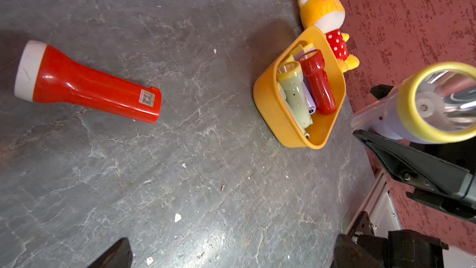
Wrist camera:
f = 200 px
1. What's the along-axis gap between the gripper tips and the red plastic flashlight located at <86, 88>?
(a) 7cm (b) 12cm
b
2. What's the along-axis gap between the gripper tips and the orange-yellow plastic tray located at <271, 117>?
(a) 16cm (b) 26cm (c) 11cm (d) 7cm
b
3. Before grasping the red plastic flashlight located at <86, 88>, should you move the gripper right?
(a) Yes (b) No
b
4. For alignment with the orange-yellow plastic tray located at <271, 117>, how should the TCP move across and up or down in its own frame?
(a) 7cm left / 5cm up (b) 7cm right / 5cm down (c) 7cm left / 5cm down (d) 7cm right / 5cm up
b
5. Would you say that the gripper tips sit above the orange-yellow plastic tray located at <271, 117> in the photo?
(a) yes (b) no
b
